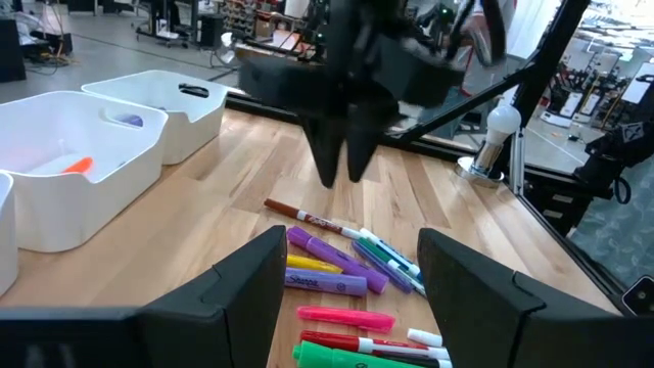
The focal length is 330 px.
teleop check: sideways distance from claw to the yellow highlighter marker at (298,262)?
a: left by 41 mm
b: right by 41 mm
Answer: a
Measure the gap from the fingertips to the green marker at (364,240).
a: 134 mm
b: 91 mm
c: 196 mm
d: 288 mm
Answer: d
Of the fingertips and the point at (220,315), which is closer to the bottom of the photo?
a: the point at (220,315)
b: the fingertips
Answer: a
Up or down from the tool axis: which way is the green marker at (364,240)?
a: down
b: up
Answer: a
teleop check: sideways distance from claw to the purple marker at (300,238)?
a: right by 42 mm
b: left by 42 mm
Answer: b
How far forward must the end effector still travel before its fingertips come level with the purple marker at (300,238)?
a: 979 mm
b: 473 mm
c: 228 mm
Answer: c
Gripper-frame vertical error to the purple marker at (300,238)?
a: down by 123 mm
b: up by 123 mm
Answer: a
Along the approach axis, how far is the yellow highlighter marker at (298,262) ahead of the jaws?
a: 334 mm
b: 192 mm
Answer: b
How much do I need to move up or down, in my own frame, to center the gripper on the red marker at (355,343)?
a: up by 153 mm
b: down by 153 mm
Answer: b
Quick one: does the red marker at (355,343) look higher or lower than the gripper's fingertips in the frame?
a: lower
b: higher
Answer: a
